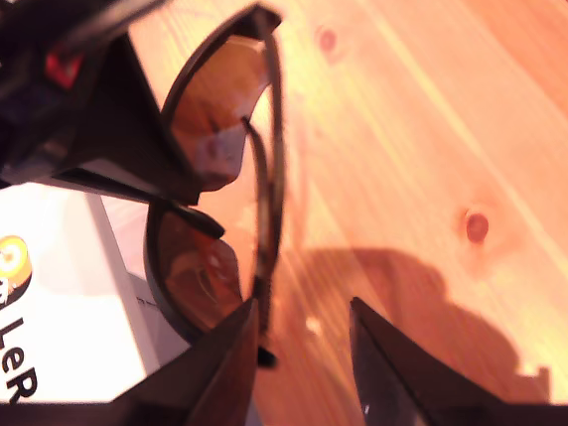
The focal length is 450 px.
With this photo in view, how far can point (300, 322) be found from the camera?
252 millimetres

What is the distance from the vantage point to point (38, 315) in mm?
290

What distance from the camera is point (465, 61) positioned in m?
0.277

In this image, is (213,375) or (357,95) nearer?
(213,375)

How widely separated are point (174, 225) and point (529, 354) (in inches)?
7.10

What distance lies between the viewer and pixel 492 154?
0.832ft

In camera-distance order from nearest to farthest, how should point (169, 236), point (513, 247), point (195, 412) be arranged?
point (195, 412) → point (169, 236) → point (513, 247)

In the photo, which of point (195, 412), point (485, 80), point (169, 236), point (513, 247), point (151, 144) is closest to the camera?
point (195, 412)

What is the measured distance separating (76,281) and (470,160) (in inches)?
9.90

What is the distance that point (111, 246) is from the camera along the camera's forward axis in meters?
0.299

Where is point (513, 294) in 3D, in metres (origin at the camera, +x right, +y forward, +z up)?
(0.118, 0.228, -0.042)

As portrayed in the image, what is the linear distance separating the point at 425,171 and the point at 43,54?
0.213 metres

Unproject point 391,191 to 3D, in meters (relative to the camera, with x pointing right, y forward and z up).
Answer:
(0.063, 0.263, 0.013)

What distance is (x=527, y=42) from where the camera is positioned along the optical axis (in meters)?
0.270

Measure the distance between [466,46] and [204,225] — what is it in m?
0.209

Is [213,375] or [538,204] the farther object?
[538,204]

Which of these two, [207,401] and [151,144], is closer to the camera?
[207,401]

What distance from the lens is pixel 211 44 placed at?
0.515 ft

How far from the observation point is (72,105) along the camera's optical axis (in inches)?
3.95

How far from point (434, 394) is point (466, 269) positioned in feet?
0.569

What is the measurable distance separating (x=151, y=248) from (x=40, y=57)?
0.076 meters

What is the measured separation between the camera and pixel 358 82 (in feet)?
0.958

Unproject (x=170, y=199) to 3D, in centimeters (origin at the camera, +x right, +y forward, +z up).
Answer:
(-3.9, 15.4, 0.5)
